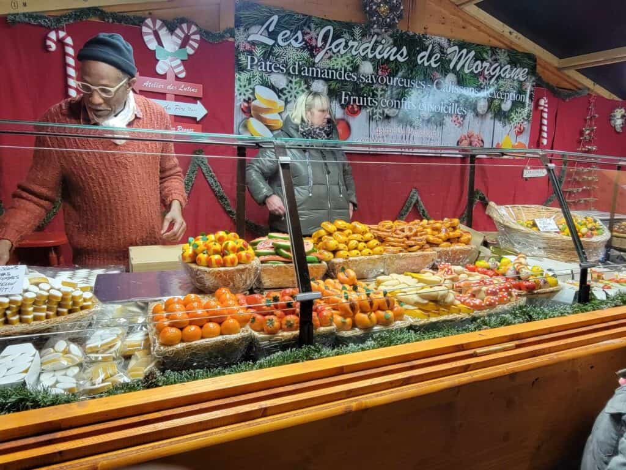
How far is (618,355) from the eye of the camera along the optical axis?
173cm

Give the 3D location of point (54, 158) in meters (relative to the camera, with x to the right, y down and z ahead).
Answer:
(-0.91, -0.27, 1.43)

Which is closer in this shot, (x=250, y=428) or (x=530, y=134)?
(x=250, y=428)

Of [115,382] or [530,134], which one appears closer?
[115,382]

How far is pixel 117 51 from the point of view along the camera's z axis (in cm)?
318

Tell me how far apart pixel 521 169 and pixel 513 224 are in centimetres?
36

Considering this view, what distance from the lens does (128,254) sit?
1.74m

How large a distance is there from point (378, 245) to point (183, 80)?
2.65 meters

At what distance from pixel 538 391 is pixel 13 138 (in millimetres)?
2066

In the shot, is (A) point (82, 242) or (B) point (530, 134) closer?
(A) point (82, 242)

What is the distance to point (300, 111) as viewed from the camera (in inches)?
153

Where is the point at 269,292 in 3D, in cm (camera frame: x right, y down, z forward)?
(-17, 23, 163)

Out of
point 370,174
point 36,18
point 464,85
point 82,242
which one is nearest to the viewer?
point 82,242

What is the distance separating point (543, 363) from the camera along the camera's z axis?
4.98ft

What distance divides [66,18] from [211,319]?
3.22 meters

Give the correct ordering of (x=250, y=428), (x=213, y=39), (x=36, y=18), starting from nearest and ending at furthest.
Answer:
(x=250, y=428)
(x=36, y=18)
(x=213, y=39)

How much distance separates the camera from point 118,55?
10.3 ft

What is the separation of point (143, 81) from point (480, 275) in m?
3.23

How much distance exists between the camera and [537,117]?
18.7 ft

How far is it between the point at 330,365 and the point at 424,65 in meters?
4.47

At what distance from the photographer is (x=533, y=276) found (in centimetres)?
212

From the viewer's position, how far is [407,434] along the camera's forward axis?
4.40 feet

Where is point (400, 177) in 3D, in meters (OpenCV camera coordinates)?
(0.48, -0.32, 2.26)
